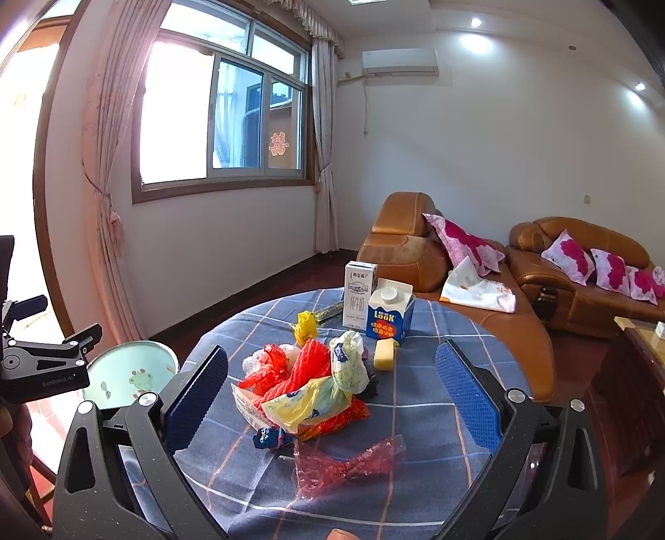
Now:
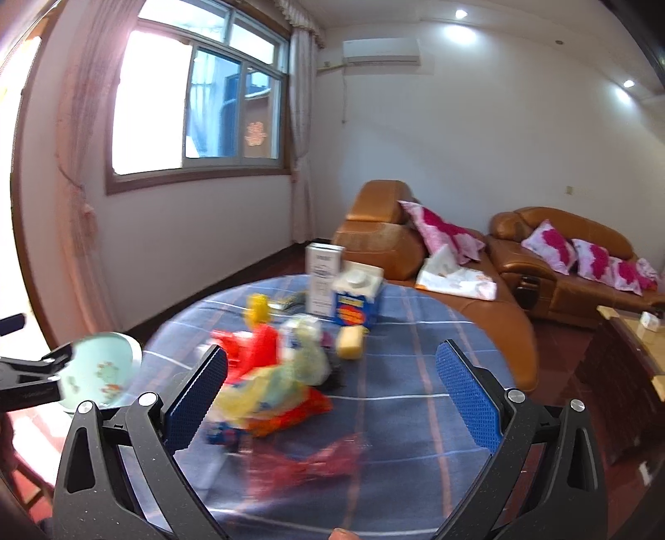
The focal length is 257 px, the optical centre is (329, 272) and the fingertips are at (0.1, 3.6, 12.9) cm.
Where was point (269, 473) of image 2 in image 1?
[315, 473]
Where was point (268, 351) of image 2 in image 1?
[315, 363]
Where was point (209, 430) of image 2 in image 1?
[258, 436]
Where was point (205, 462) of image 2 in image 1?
[255, 464]
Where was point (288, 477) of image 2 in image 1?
[332, 476]
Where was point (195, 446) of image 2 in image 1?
[242, 450]
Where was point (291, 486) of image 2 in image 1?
[335, 484]
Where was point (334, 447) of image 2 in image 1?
[372, 449]
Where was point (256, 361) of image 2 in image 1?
[304, 372]
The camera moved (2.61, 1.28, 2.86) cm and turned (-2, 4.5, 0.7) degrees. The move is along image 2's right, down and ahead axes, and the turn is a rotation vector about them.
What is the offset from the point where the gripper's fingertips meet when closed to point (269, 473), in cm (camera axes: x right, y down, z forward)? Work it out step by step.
In image 1: (315, 473)
Lens distortion: too large to triangulate
Depth ≈ 16.3 cm
Right of the camera ≈ -5.1 cm
Down from the camera ≈ 16.9 cm
Offset = (right, down, depth) - fingertips = (-5.1, 16.9, 16.3) - (0.1, 3.6, 12.9) = (-5.2, 13.3, 3.4) cm
Between the fingers? no
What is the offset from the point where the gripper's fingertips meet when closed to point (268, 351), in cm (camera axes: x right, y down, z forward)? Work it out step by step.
In image 1: (315, 363)
Lens distortion: too large to triangulate
Depth ≈ 24.0 cm
Right of the camera ≈ -6.0 cm
Down from the camera ≈ 7.7 cm
Offset = (right, down, depth) - fingertips = (-6.0, 7.7, 24.0) - (0.1, 3.6, 12.9) = (-6.1, 4.1, 11.1) cm
Between the fingers? no
